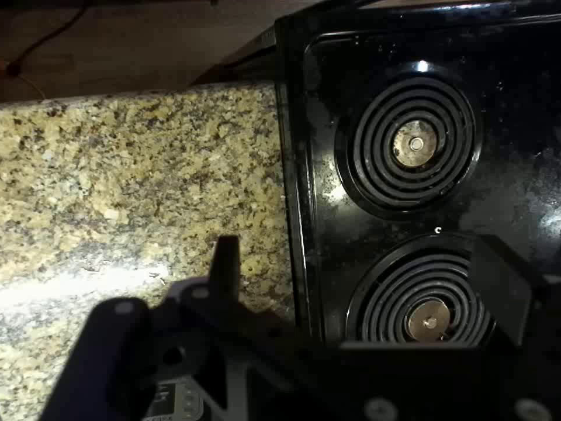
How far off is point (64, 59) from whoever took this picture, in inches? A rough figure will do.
Around 57 in.

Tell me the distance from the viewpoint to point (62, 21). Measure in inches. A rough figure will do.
56 in or so.

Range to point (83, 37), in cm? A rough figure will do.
Roughly 146 cm from the viewpoint.

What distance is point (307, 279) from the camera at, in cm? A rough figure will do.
Maybe 48 cm.

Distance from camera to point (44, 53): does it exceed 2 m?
nope

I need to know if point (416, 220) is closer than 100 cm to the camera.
yep

